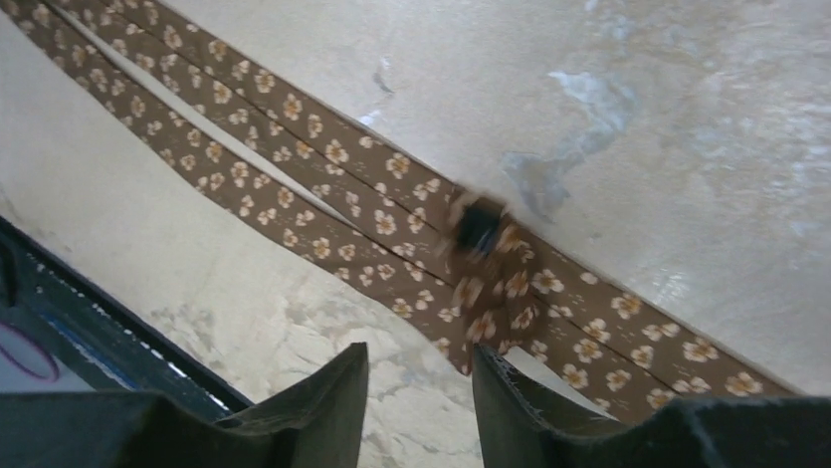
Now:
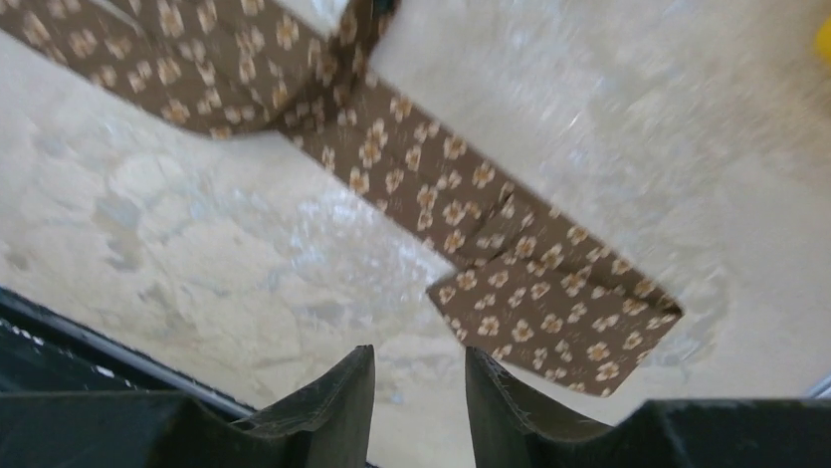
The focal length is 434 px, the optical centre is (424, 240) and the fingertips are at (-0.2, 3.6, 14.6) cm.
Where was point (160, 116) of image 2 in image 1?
[383, 304]
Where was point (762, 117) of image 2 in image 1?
out of view
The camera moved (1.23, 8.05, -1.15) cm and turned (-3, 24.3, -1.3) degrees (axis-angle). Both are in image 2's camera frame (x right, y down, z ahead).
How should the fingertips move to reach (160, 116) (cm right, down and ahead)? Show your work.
In image 1: (383, 304)
Lens distortion: small
Without the rotation = (383, 304) rotated by (3, -24.3, 1.3) degrees = (176, 285)
Parallax in y = 285 − 116 = 169 px
Pixels from centre = 285 − 240 = 45 px
Depth = (focal length × move down − pixels from centre × move ahead) / parallax = (434 × 8.05 − 45 × (-1.15)) / 169 = (3493.7 − (-51.75)) / 169 = 3545.45 / 169 = 21.0 cm
Right of the camera ≈ -13.0 cm
Down from the camera ≈ -6.1 cm
From the fingertips = (right, down, depth) − fingertips = (-13.0, -6.1, 21.0) − (-0.2, 3.6, 14.6) = (-12.8, -9.7, 6.4) cm
If I closed now, would that point be between the fingertips? no
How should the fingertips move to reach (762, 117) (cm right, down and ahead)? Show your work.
In image 1: out of view, so can't triangulate
Estimated depth ≈ 20.4 cm
Right of the camera ≈ 16.2 cm
Down from the camera ≈ -5.9 cm
From the fingertips = (right, down, depth) − fingertips = (16.2, -5.9, 20.4) − (-0.2, 3.6, 14.6) = (16.4, -9.5, 5.8) cm
If I closed now, would that point be between the fingertips? no
